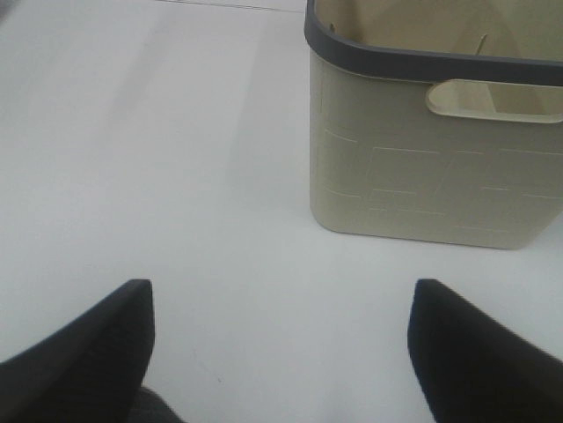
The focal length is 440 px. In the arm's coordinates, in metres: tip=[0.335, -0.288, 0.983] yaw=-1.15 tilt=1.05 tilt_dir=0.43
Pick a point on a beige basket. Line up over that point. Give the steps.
Beige basket: pixel (413, 185)
Where the gripper would land: below the image
Gap right in the image ≈ 0.104 m
Gap up in the image ≈ 0.168 m
Image right, in the arm's axes = (cos(yaw), sin(yaw)) = (cos(-1.15), sin(-1.15)) = (0.408, -0.913)
Image up, in the arm's axes = (-sin(yaw), cos(yaw)) = (0.913, 0.408)
Move = gap right × image right + gap up × image up = 0.104 × (0.408, -0.913) + 0.168 × (0.913, 0.408) = (0.196, -0.026) m
Target = tip + move = (0.335, -0.288) + (0.196, -0.026) = (0.531, -0.314) m
Length of the move = √(0.196² + (-0.026)²) = 0.198 m
Already lined up (within 0.02 m)? 0.198 ≥ 0.02, so no
